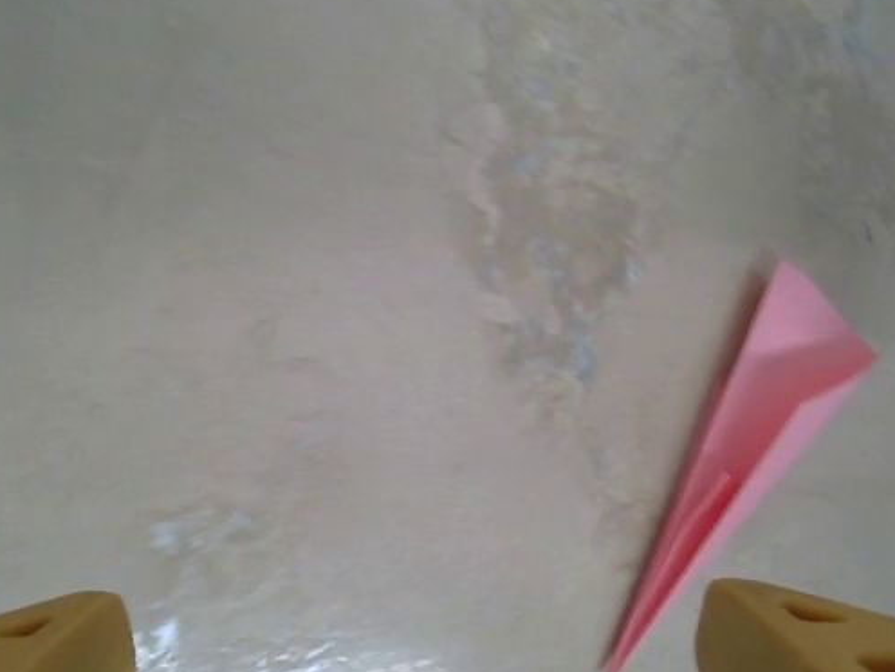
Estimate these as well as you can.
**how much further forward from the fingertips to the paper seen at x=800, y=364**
Moving straight along its axis, the tool tip reaches the level of the paper seen at x=800, y=364 after 21.9 cm.

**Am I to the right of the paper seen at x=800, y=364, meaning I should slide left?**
no

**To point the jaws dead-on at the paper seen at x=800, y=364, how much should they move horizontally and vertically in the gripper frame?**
To line the gripper up with the paper seen at x=800, y=364 in its own frame, it should move 18.0 cm right and 7.1 cm down.

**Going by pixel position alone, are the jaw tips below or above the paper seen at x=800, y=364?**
In the camera image, the jaw tips are below the paper seen at x=800, y=364.

